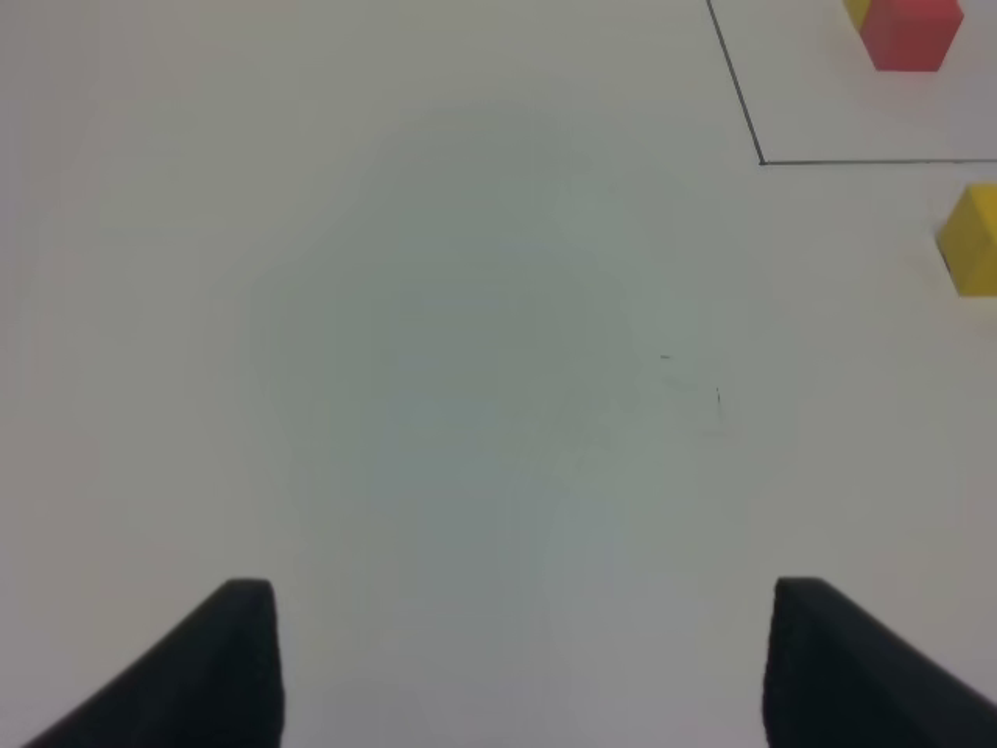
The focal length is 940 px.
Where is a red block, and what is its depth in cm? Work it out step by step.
Position in the image: (908, 35)
Edge pixels: (862, 35), (955, 35)
Size in the image = 955 − 862 = 93 px
Physical size ≈ 5.2 cm
Distance from the camera = focal length × physical size / size in the image = 940 × 5.2 / 93 = 52.6 cm
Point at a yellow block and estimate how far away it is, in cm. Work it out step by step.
Position in the image: (968, 240)
Edge pixels: (967, 189), (967, 295)
Size in the image = 295 − 189 = 106 px
Physical size ≈ 5.1 cm
Distance from the camera = focal length × physical size / size in the image = 940 × 5.1 / 106 = 45.2 cm
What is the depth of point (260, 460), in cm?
39.3
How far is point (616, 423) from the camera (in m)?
0.410
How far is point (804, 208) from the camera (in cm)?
49.1
